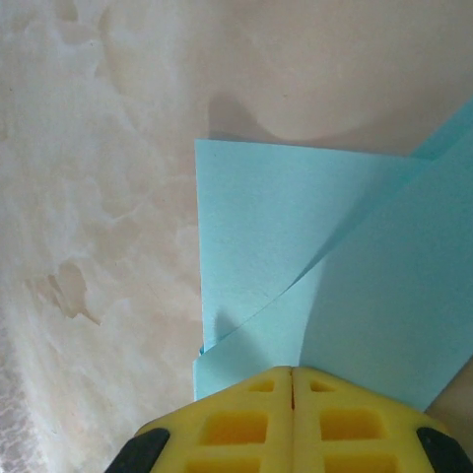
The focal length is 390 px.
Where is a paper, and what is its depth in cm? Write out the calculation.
Pixel: (425, 278)
Endpoints: (358, 227), (468, 358)
Size in pixels = √((468 − 358)² + (358 − 227)²) = 171 px
Real size ≈ 2.9 cm
Depth = focal length × real size / size in pixels = 390 × 2.9 / 171 = 6.6 cm
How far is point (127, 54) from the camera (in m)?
0.10
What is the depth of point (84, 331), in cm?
17.0
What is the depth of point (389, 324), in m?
0.07
